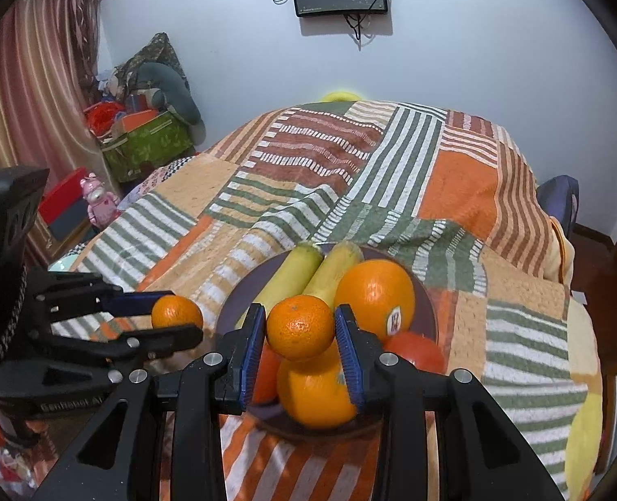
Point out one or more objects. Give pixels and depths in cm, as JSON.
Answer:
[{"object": "plate", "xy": [425, 303], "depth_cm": 19.9}]

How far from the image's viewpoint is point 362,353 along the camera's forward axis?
8.3 cm

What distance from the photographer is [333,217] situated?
0.33m

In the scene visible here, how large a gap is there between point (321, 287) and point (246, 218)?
18.9 cm

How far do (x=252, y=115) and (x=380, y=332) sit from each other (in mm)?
1394

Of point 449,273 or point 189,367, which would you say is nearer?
point 189,367

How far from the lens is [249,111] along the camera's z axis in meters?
1.23

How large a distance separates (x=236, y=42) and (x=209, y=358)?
1.44m

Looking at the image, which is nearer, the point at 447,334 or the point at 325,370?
the point at 325,370

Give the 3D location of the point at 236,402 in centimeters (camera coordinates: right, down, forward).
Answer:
(-2.1, 4.6, 6.4)

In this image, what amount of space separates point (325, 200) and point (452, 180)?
0.650 feet

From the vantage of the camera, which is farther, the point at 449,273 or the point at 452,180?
the point at 452,180

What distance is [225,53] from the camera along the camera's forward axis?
3.224ft

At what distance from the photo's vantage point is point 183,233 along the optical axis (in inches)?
13.38

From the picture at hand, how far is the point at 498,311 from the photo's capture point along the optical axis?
7.49 inches

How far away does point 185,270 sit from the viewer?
0.29 metres

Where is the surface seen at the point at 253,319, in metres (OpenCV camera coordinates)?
(-0.024, 0.030, 0.104)

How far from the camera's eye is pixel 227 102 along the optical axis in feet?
3.96
